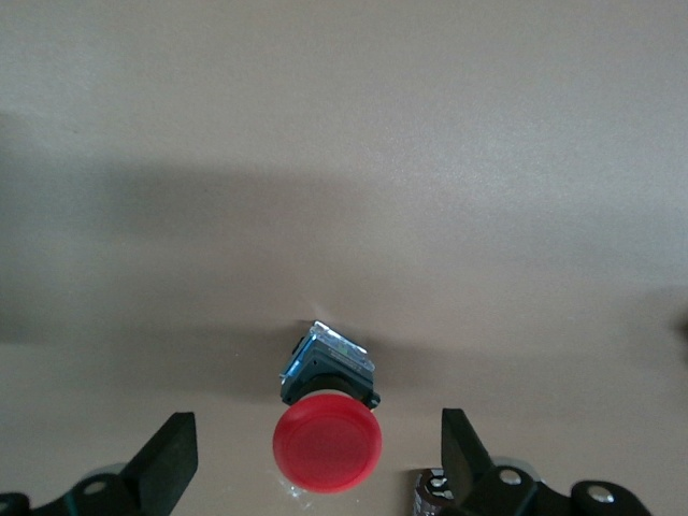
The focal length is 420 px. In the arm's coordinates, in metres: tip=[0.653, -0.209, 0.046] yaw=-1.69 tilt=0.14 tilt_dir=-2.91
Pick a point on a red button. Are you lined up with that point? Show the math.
Red button: at (328, 435)
Spot straight below the gripper: (321, 420)
Offset right in the image ≈ 0.003 m
Offset up in the image ≈ 0.007 m (as if seen from straight overhead; perspective puts the point's pixel below the landing spot)
Image right, in the arm's axes = (cos(yaw), sin(yaw)) = (cos(-1.69), sin(-1.69)) = (-0.119, -0.993)
Image up, in the arm's axes = (-sin(yaw), cos(yaw)) = (0.993, -0.119)
Move = offset right × image right + offset up × image up = 0.003 × (-0.119, -0.993) + 0.007 × (0.993, -0.119) = (0.007, -0.004) m
Goal = tip + move = (0.653, -0.209) + (0.007, -0.004) = (0.660, -0.213) m
Distance to move = √(0.007² + (-0.004)²) = 0.008 m
Lined up (within 0.02 m)? 0.008 < 0.02, so yes
